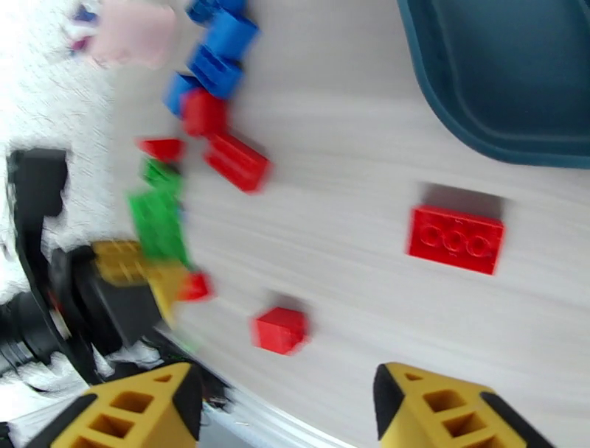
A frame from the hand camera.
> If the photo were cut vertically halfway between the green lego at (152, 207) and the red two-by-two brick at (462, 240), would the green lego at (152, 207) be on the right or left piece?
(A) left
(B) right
A
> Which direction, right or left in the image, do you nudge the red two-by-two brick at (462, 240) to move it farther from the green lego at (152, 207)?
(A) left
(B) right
B
